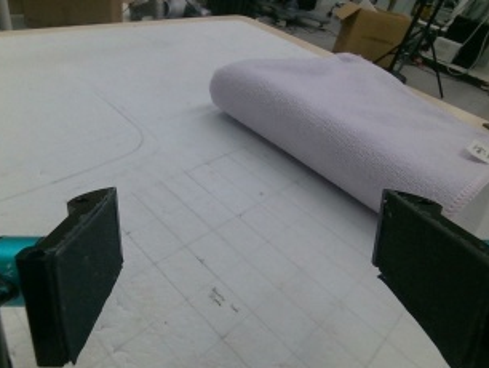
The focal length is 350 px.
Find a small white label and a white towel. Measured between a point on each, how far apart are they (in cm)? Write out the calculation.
Small white label: at (481, 151), depth ≈ 23.1 cm
White towel: at (333, 109), depth ≈ 23.5 cm
Offset across the image ≈ 10.3 cm
Depth offset = 23.5 - 23.1 = 0.4 cm
Total distance = √(offset across the image² + depth offset²) = √(10.3² + 0.4²) = 10.3 cm
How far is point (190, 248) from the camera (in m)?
0.18
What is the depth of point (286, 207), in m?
0.22
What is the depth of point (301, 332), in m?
0.15
